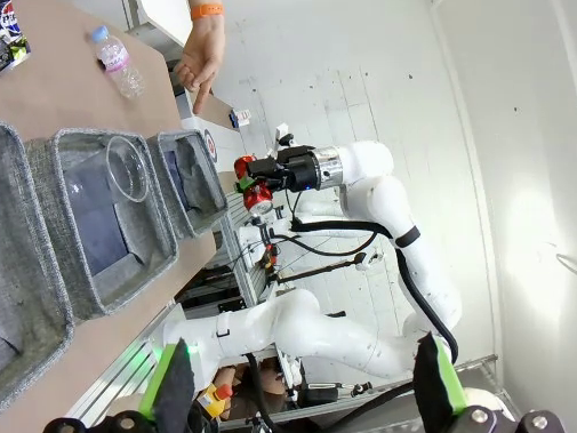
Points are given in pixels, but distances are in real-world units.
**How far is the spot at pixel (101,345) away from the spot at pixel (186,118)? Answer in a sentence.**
distance from the spot at pixel (101,345) to the spot at pixel (186,118) is roughly 1.57 m

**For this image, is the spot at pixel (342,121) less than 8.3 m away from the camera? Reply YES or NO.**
YES

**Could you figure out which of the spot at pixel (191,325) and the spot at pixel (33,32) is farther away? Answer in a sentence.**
Between the spot at pixel (191,325) and the spot at pixel (33,32), the one lying at greater depth is the spot at pixel (191,325).

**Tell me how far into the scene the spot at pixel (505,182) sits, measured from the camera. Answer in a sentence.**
The spot at pixel (505,182) appears at a camera distance of 2.91 m.

